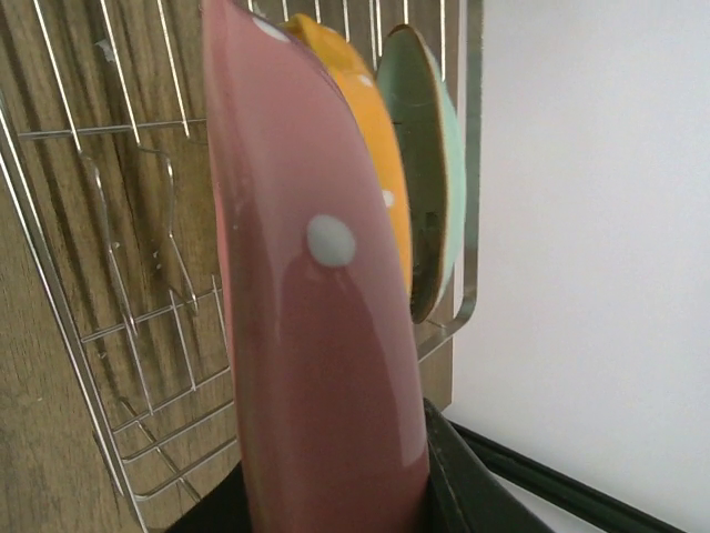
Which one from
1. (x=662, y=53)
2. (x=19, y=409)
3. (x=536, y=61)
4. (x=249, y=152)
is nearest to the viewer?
(x=249, y=152)

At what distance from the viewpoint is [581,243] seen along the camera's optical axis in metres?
0.478

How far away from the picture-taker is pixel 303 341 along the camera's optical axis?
56 millimetres

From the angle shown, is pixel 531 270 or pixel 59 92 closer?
pixel 59 92

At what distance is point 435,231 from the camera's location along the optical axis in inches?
8.85

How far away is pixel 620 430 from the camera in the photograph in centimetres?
50.3

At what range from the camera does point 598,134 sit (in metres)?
0.438

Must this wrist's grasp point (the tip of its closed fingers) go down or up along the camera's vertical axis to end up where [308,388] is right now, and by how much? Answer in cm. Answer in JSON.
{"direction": "up", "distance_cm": 1.9}

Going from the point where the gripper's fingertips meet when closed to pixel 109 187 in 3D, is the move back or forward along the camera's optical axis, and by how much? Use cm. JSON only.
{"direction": "forward", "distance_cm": 16.1}

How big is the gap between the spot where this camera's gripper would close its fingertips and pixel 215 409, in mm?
279

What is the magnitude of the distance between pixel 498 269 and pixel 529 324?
0.080 m

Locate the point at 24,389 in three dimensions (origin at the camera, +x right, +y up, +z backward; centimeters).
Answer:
(-18.5, -6.9, -24.1)

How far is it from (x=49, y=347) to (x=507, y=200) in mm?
471

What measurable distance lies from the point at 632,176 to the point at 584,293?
0.138 metres

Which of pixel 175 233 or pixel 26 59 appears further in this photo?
pixel 175 233

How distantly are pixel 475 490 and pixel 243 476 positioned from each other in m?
0.033

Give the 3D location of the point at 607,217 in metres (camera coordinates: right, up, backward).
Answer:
(0.269, 0.052, -0.453)

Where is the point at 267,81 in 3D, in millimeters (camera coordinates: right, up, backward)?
(-13, 28, -65)

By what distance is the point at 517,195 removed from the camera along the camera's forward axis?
0.511 meters

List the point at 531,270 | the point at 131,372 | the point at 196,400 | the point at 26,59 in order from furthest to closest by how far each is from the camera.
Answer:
the point at 531,270
the point at 196,400
the point at 131,372
the point at 26,59

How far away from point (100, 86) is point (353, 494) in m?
0.270

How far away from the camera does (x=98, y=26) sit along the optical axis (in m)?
0.237

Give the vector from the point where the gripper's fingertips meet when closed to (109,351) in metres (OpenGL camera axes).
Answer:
(-0.156, -0.019, -0.176)

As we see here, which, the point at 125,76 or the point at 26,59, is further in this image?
the point at 125,76

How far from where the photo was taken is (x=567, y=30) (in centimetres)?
43.1

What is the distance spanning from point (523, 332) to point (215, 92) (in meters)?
0.559

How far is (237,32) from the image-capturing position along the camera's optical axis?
2.63 inches
